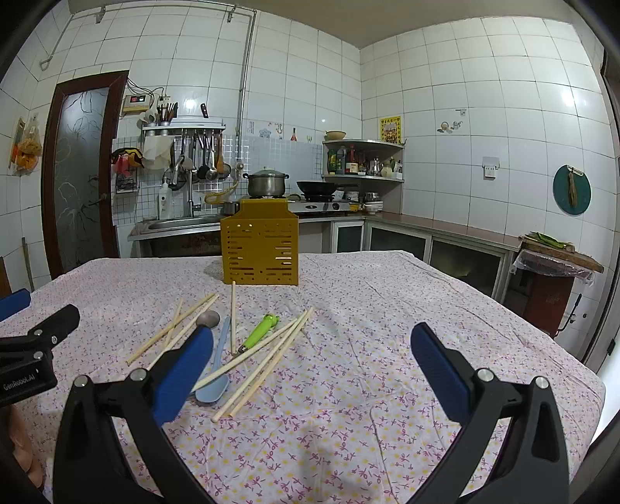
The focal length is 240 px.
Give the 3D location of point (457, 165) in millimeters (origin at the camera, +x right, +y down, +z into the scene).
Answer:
(1170, -710, 1549)

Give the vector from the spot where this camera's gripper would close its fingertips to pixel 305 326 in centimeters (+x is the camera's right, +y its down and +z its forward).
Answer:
(-0.9, 6.2, 19.0)

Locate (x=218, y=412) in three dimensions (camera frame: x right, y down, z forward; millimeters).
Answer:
(-81, 139, 165)

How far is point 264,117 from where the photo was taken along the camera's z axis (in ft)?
5.428

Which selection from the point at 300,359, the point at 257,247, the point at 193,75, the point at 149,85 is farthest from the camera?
the point at 193,75

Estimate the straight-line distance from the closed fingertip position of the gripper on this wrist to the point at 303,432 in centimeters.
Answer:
11.2

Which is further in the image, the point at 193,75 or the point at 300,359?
the point at 193,75

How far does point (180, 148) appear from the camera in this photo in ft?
4.368

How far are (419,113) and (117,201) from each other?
2494 millimetres

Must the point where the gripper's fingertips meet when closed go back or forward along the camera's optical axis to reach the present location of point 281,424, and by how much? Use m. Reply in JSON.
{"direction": "forward", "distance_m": 0.034}

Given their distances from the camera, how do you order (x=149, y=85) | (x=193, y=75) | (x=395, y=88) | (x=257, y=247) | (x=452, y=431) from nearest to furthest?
(x=452, y=431)
(x=257, y=247)
(x=149, y=85)
(x=193, y=75)
(x=395, y=88)

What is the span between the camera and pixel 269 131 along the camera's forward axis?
1.713 metres

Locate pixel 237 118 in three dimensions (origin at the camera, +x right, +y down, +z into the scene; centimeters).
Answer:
(-55.0, -103.1, 153.3)

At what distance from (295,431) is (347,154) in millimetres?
2127

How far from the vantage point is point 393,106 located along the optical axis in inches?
74.36

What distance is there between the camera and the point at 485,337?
26.1 centimetres

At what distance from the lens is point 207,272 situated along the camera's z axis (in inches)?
20.18

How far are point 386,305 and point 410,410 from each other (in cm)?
21.7

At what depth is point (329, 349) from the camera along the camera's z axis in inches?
10.72

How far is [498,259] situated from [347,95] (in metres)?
2.082

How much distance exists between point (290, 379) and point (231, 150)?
171.2 cm

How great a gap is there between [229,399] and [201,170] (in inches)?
59.90

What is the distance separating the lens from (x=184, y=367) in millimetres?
76

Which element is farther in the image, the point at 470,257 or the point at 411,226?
the point at 411,226

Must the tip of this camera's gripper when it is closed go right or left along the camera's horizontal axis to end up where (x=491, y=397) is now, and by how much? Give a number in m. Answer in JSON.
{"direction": "right", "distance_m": 0.055}

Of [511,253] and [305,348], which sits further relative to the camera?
[511,253]

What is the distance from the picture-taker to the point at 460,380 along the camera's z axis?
0.201ft
